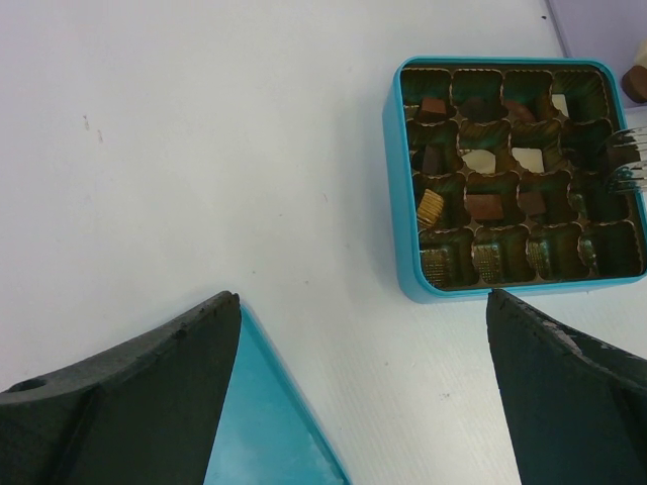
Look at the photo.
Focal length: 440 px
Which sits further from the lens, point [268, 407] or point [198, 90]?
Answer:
point [198, 90]
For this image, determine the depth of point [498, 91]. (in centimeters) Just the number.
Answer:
34.1
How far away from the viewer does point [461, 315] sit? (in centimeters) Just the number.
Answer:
34.1
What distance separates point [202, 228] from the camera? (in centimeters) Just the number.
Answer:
35.1
